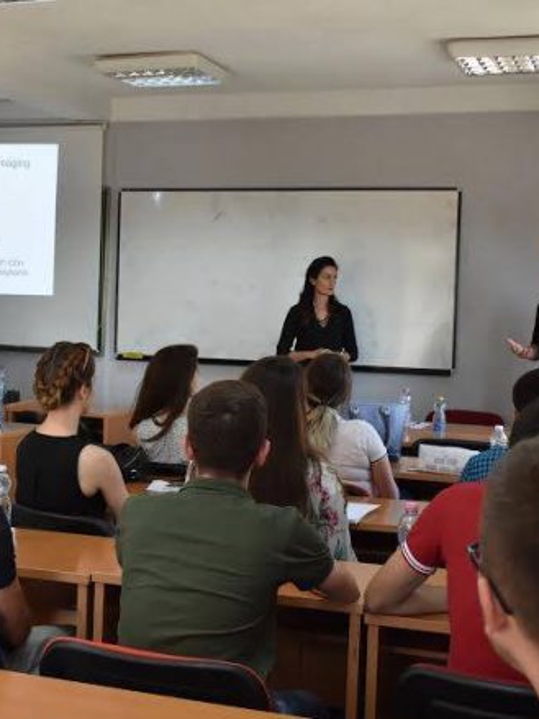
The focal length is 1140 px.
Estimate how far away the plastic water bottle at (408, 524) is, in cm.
339.8
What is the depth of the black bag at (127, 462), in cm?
455.5
